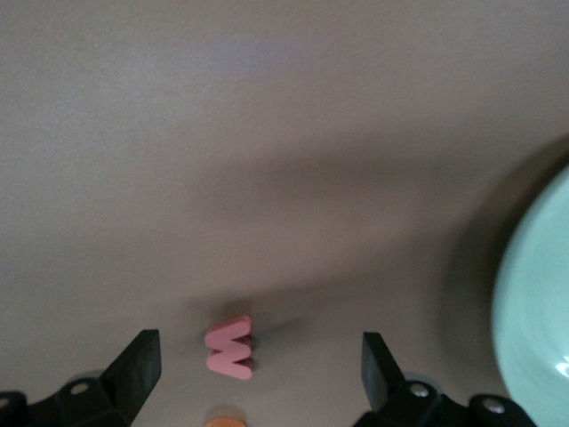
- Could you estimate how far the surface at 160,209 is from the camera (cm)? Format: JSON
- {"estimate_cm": 17.3}
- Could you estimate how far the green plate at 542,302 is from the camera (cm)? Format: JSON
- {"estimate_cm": 18.5}
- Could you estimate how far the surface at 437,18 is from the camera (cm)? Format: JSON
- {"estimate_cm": 15.8}
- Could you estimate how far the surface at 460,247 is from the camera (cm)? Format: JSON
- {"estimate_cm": 18.2}
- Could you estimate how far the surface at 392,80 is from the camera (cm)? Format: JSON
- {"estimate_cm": 16.3}
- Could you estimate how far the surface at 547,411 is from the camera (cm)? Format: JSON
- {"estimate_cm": 19.3}
